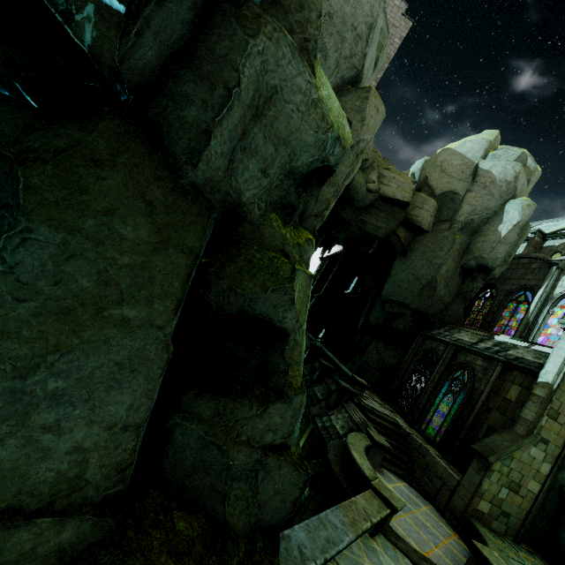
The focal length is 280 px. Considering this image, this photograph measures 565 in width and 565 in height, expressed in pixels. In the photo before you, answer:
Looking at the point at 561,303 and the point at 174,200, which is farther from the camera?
the point at 561,303

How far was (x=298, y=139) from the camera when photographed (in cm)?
512

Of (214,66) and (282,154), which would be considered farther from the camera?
(282,154)

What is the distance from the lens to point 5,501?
8.98 feet

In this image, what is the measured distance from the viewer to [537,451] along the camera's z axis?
11.3 m

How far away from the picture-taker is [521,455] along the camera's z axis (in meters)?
11.2

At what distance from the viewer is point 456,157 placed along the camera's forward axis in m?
23.2

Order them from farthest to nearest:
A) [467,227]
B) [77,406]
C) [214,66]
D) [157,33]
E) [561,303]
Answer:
1. [467,227]
2. [561,303]
3. [214,66]
4. [157,33]
5. [77,406]

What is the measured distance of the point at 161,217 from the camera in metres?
3.69

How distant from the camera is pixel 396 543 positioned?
7.99 meters

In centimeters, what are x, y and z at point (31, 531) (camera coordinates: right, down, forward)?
(-245, 243, 276)

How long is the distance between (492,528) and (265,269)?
14.6m

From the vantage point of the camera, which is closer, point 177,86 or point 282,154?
point 177,86

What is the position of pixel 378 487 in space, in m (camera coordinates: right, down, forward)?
(2.95, 6.32, 8.70)

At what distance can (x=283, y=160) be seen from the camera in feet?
17.1

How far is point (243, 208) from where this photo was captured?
17.0 ft

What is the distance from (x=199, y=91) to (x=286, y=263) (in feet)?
9.12

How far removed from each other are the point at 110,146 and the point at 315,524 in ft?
25.2

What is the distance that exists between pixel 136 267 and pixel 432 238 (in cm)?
2190

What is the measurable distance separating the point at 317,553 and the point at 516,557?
1016cm

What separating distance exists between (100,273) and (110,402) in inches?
58.4

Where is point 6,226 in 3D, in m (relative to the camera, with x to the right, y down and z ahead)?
(-2.77, -0.56, 2.84)

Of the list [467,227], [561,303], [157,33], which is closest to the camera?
[157,33]
